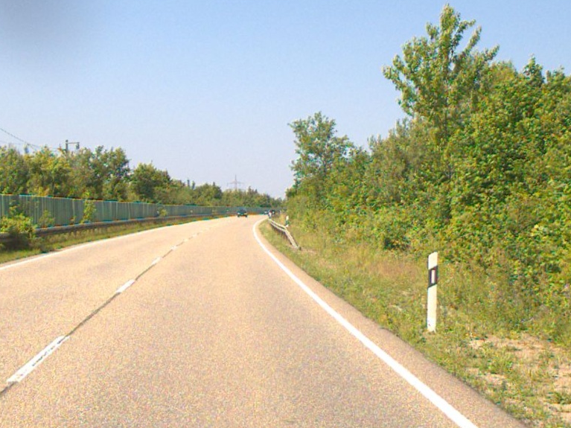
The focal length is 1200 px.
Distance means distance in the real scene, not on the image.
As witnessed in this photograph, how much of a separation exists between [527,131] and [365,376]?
14746 millimetres

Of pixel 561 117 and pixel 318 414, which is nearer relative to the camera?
pixel 318 414

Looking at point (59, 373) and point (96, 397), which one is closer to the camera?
point (96, 397)

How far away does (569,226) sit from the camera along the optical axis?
19.2 metres

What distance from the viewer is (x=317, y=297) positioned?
22111 millimetres

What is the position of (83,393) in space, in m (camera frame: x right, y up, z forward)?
(-1.69, -1.42, 9.96)

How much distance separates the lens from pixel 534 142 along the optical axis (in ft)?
76.3

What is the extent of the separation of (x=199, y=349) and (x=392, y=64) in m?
18.8

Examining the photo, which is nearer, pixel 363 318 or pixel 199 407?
pixel 199 407

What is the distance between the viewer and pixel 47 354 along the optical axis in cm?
1245

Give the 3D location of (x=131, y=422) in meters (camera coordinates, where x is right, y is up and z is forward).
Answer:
(-1.12, -1.45, 8.73)

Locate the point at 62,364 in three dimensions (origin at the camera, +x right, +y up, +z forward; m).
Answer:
(-2.17, -1.40, 11.68)

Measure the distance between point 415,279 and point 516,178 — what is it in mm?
5039

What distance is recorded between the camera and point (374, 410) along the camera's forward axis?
9.53 meters

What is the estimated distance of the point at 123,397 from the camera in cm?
979

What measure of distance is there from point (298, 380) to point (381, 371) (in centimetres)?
115

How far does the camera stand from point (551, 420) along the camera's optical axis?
9160mm

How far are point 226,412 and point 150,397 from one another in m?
0.92

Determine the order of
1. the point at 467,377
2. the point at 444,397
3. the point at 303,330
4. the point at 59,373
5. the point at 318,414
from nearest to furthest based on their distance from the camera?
the point at 318,414, the point at 444,397, the point at 59,373, the point at 467,377, the point at 303,330

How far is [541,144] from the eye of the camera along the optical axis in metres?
25.0

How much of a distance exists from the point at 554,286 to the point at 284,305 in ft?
14.2

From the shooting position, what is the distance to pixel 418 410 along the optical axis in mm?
9601

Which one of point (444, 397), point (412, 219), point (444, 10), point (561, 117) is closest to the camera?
point (444, 397)
